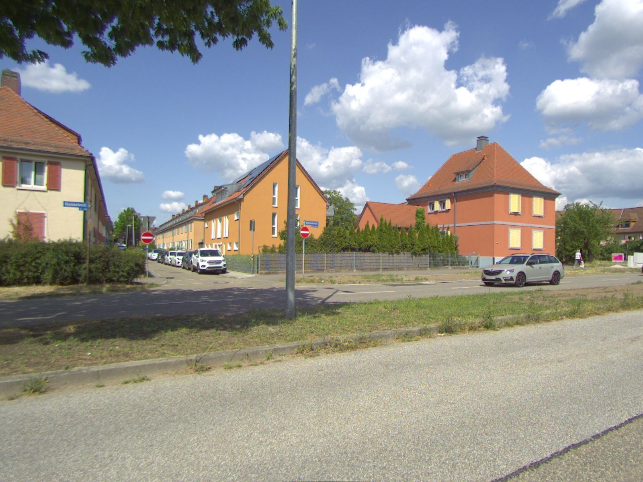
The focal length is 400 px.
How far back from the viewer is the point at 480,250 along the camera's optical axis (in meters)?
31.7

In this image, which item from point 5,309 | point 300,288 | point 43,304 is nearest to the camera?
point 5,309

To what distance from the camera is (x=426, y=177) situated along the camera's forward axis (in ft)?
132

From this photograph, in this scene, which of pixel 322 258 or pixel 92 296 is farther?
pixel 322 258

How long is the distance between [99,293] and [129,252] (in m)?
3.50

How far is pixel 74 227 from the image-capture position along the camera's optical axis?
21938mm

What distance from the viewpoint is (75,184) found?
22.0 metres

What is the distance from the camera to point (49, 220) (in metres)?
21.4

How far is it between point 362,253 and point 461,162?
1554 centimetres

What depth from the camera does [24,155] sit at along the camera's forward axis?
2098cm

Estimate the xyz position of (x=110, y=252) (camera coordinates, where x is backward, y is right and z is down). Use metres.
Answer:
(-16.45, -8.63, 0.45)

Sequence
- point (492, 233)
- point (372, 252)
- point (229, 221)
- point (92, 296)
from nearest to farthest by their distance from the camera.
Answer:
point (92, 296) < point (372, 252) < point (492, 233) < point (229, 221)

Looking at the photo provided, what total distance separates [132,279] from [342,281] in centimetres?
916

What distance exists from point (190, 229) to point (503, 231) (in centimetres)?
4557

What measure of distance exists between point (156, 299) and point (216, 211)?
35.4 m

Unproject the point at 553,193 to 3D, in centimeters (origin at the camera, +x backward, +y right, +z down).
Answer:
(-3437, 2053, -408)

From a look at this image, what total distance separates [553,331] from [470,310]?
62.4 inches

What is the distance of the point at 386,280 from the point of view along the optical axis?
62.0 feet

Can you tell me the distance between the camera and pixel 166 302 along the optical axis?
10.8 m

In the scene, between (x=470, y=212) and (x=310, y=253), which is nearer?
(x=310, y=253)

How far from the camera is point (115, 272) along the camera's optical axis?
53.3 ft

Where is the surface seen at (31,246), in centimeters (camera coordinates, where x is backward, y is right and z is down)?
(-1495, -1071, 19)

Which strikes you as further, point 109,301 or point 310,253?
point 310,253
